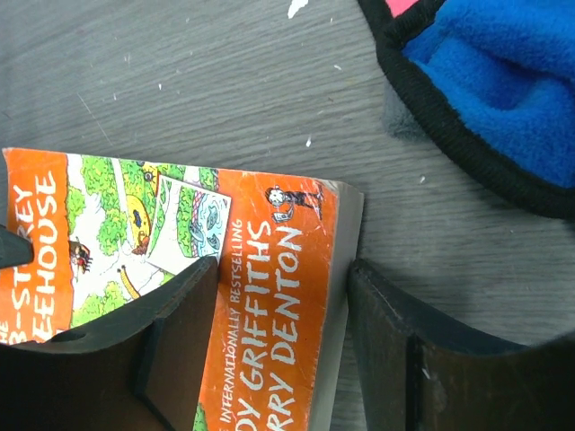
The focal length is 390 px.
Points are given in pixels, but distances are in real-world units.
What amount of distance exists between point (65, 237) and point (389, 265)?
0.157 meters

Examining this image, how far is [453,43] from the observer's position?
0.107 metres

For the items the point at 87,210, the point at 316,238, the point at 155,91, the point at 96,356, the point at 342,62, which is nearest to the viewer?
the point at 96,356

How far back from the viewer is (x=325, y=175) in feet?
0.529

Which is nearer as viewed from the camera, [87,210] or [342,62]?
[342,62]

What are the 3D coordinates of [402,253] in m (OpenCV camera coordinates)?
(0.043, 0.014, 0.145)

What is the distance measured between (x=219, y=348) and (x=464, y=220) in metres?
0.102

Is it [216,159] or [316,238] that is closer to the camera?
[316,238]

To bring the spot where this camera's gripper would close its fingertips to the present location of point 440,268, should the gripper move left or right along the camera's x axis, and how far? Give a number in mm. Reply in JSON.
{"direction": "right", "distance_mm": 57}

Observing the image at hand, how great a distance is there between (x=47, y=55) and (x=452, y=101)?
0.875 feet

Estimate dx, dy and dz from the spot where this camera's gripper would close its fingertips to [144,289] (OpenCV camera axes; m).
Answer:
(-0.059, 0.012, 0.018)

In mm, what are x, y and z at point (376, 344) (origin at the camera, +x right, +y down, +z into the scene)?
(23, 34, 101)

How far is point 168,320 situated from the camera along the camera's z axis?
0.088 m

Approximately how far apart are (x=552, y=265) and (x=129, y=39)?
0.232m

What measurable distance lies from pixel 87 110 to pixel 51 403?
221mm

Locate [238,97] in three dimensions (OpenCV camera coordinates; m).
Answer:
(-0.023, -0.056, 0.184)

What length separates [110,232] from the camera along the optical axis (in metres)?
0.178

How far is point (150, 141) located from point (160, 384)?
6.04 inches

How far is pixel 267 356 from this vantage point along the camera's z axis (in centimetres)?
13.9

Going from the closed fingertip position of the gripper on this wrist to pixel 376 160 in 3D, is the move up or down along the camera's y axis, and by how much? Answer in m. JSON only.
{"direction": "up", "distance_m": 0.041}

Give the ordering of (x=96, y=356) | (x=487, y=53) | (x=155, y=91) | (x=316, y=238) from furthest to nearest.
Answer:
(x=155, y=91) > (x=316, y=238) > (x=487, y=53) > (x=96, y=356)

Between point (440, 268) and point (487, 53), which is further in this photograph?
point (440, 268)

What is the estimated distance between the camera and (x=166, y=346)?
8.6 centimetres

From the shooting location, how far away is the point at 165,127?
203mm

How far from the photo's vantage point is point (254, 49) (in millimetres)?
182

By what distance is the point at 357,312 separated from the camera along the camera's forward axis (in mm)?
127

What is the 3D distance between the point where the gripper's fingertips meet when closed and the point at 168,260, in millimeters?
48
